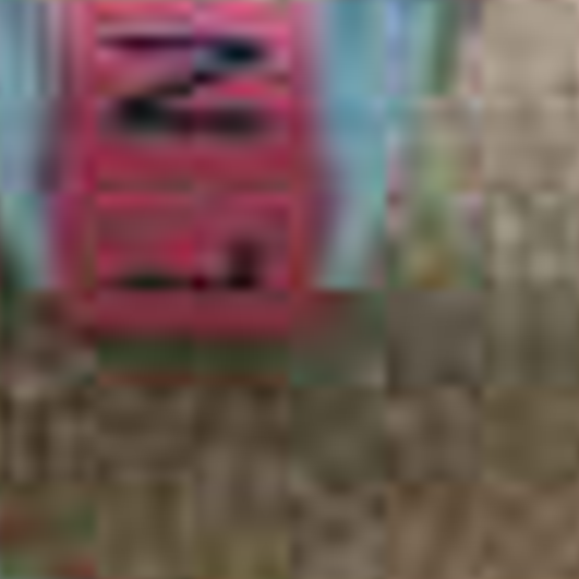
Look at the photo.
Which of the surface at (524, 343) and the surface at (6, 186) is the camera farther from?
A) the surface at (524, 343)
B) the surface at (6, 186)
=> A
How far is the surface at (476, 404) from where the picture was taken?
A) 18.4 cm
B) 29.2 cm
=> A
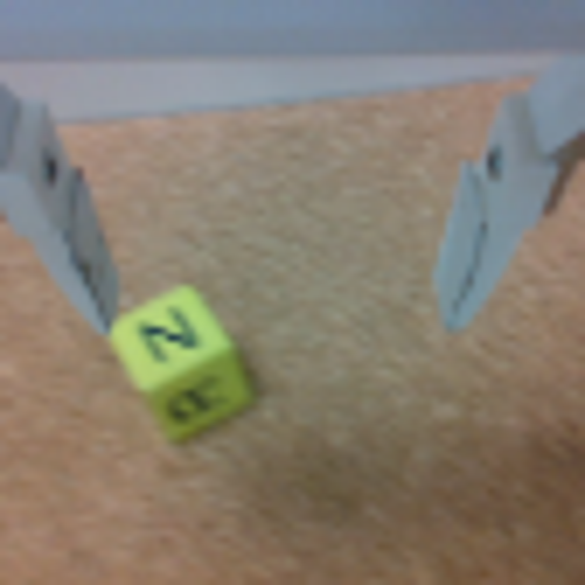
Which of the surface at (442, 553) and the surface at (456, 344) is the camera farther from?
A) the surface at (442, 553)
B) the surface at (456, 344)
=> B
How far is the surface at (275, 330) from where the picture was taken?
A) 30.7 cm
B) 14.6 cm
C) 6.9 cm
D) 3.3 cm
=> A
